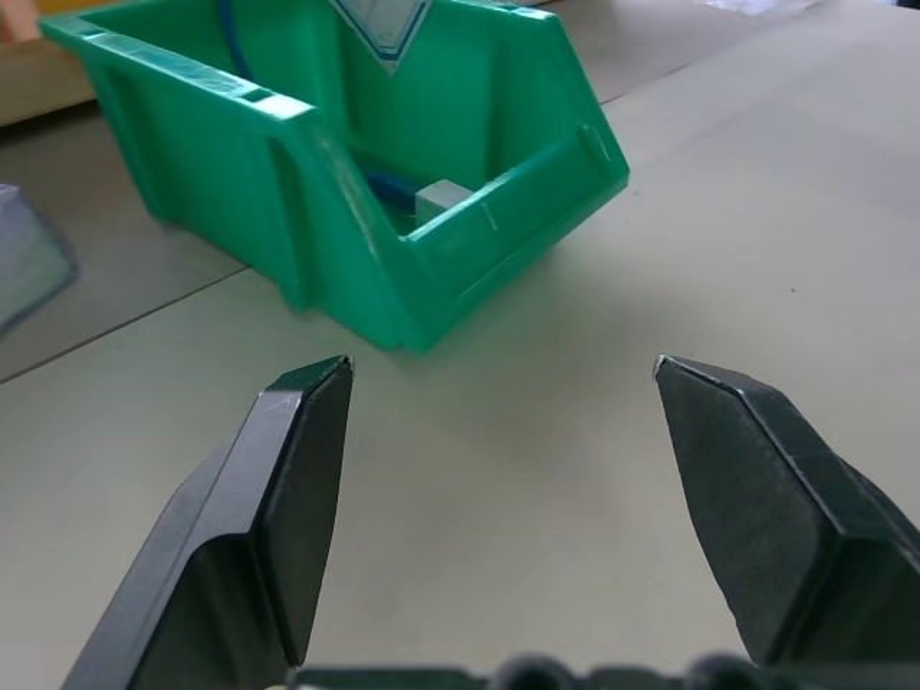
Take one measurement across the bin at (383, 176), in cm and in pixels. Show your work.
Real span ≈ 19.8 cm
Edges: (131, 176), (628, 176)
Apparent span = 628 − 131 = 497 px
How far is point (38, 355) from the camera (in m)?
0.19
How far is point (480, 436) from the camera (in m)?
0.17
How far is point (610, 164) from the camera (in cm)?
21.3
